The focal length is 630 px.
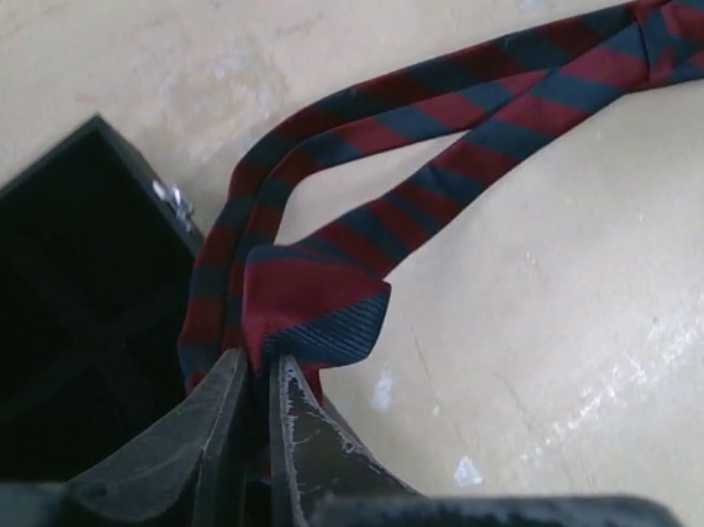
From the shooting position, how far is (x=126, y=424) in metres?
0.34

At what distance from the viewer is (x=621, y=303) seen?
40.4 cm

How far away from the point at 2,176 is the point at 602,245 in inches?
15.11

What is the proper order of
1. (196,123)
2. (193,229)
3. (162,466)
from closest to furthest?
(162,466) < (193,229) < (196,123)

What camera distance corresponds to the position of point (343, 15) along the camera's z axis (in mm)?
407

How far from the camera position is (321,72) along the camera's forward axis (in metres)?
0.40

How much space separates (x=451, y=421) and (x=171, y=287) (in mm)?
188

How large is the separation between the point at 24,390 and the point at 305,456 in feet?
0.99

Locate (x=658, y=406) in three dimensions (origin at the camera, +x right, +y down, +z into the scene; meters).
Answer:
(0.185, 0.087, 0.401)

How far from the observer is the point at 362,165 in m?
0.40

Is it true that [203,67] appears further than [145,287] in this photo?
Yes

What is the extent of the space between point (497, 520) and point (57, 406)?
34.8 cm

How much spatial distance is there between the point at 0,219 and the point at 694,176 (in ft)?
1.35

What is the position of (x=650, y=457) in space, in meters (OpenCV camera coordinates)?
(0.179, 0.118, 0.399)

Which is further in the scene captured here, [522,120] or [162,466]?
[522,120]

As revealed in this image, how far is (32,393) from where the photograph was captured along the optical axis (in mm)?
328

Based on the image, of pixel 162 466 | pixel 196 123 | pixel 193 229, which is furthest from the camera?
pixel 196 123

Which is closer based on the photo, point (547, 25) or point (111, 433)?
point (111, 433)

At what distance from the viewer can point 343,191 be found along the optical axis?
39.9 cm

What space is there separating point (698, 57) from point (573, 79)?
81 mm

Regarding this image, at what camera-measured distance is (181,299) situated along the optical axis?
0.34m

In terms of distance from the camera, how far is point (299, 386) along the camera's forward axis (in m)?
0.11

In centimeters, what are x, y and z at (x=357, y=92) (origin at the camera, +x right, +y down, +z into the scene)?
(0.3, -10.8, 39.8)
